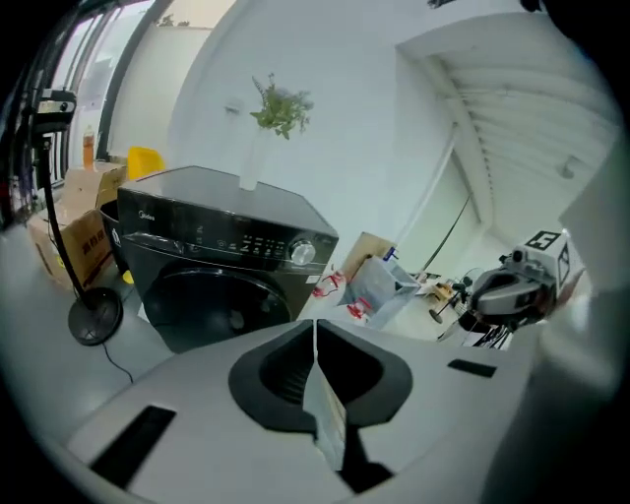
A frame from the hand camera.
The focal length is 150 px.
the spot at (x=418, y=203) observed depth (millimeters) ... 1465
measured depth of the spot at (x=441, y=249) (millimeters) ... 2664
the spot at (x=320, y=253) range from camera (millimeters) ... 410
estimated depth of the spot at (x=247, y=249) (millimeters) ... 324
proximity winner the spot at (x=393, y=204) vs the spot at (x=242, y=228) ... spot at (x=242, y=228)
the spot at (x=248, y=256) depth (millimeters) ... 333
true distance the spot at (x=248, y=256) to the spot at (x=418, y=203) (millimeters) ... 1851
